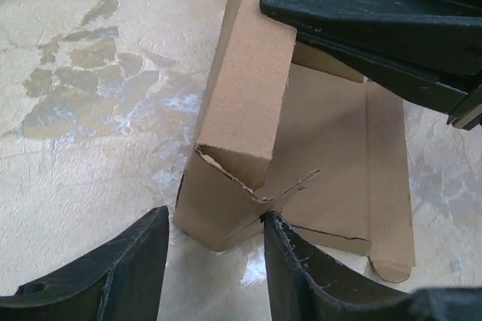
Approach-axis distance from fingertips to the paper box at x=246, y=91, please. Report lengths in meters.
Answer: 0.014
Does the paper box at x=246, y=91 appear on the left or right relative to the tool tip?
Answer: right
